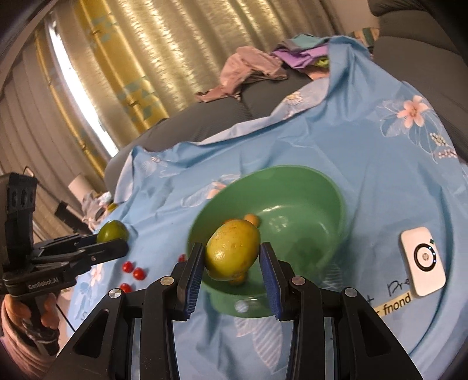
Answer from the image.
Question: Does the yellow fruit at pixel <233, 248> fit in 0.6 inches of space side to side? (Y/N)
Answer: N.

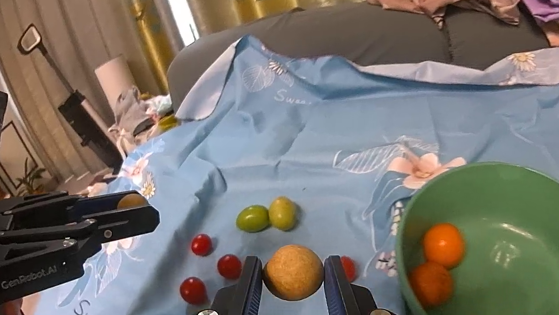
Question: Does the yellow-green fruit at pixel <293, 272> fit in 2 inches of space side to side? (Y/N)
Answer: Y.

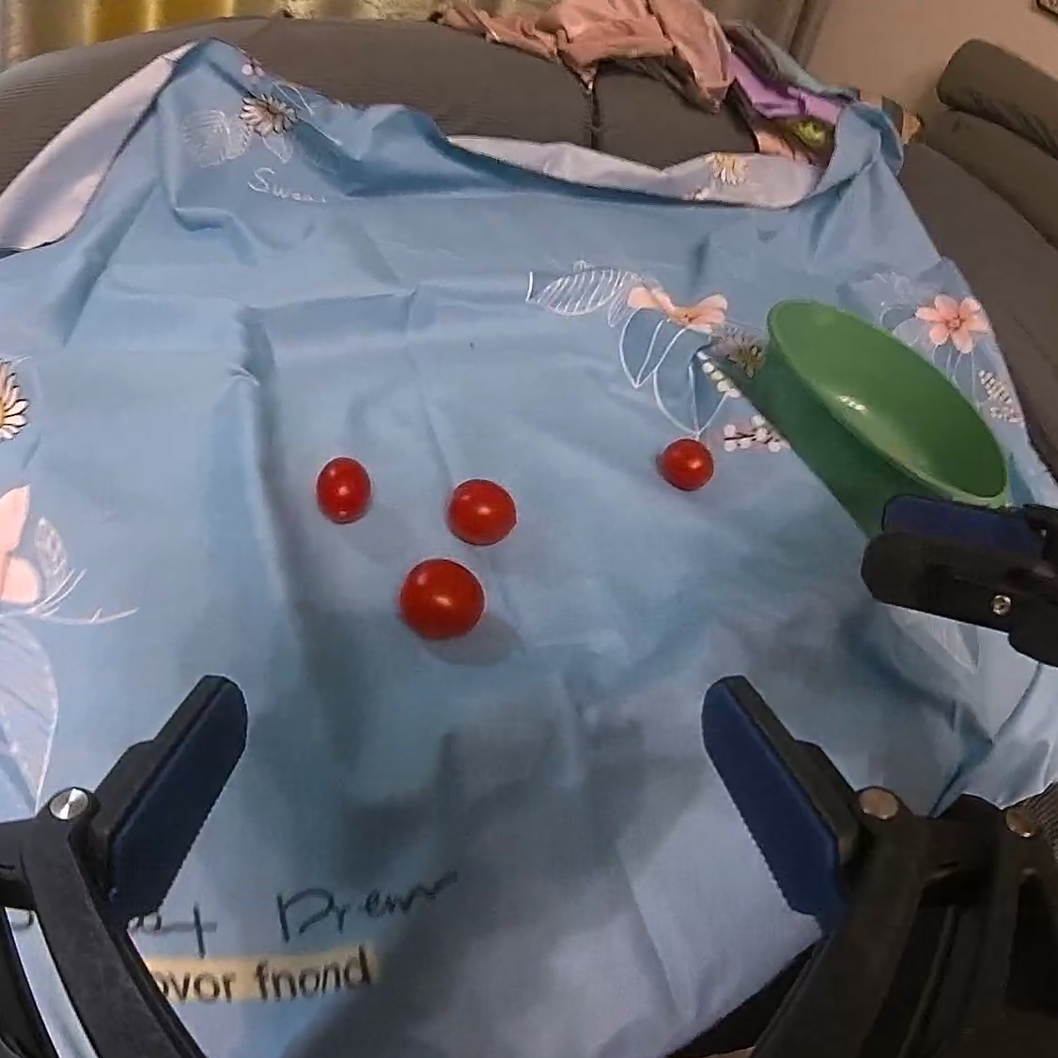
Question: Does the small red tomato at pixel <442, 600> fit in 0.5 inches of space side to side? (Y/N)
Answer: N.

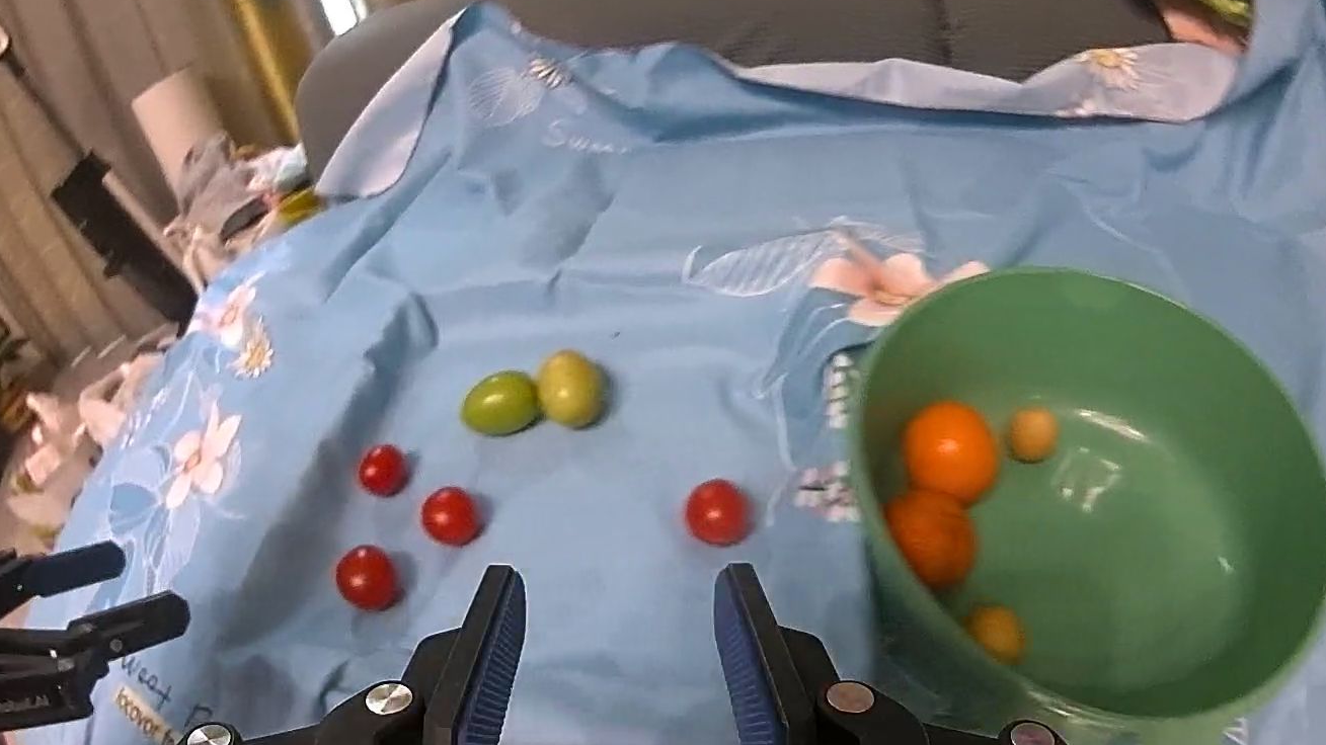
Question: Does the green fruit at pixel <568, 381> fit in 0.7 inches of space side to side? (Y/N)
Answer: N.

